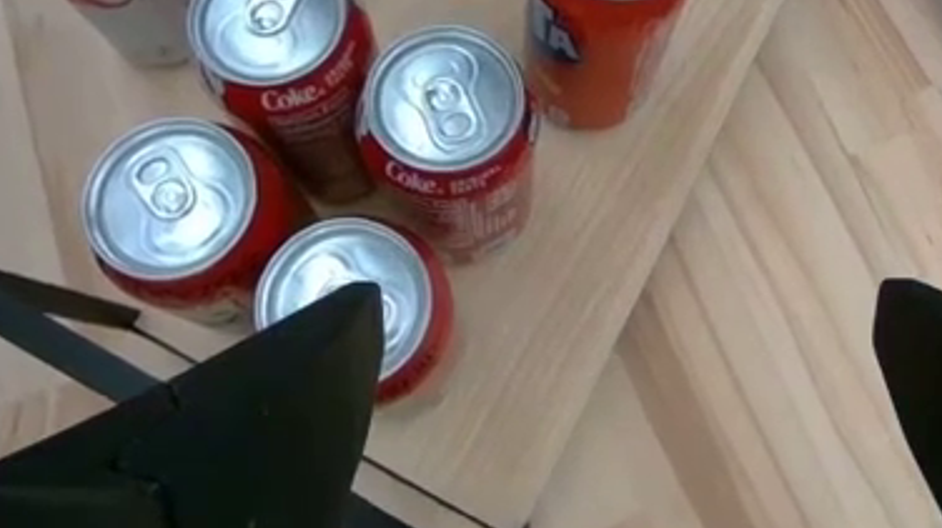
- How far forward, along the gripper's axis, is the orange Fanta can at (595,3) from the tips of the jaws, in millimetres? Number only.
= 206
